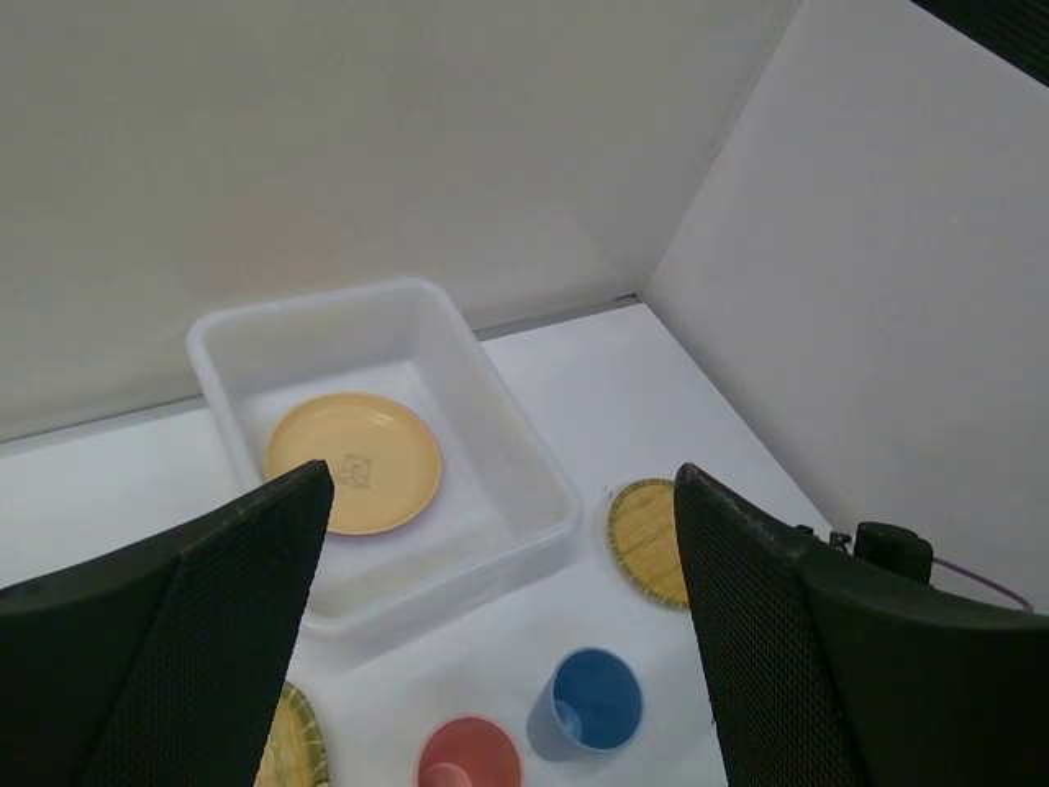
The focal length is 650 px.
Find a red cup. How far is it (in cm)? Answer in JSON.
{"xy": [467, 753], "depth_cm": 55.9}
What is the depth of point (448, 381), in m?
0.837
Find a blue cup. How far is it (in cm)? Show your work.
Location: (587, 712)
Opposite edges: (531, 712), (639, 691)
Span in the image = sqrt((639 - 531)^2 + (712 - 691)^2) = 110 px
Physical span: about 10.3 cm
Distance = focal length * physical span / span in the image = 650 * 10.3 / 110 = 60.9 cm
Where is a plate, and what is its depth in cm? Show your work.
Location: (381, 451)
Opposite edges: (296, 407), (418, 512)
Span in the image = sqrt((418 - 296)^2 + (512 - 407)^2) = 161 px
Physical span: about 19.7 cm
Distance = focal length * physical span / span in the image = 650 * 19.7 / 161 = 79.5 cm
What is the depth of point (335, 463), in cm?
75.4
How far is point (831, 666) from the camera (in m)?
0.073
